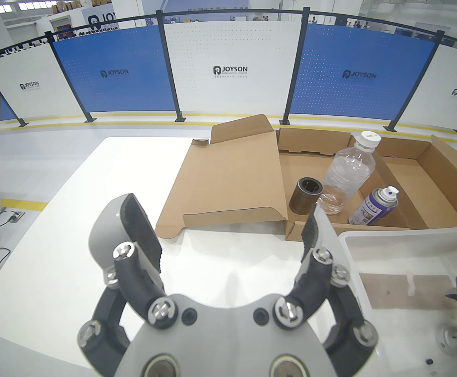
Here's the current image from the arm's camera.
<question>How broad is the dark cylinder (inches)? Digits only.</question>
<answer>2</answer>
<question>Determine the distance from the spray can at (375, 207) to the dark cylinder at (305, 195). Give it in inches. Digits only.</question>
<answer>5</answer>
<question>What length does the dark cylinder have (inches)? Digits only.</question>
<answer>3</answer>
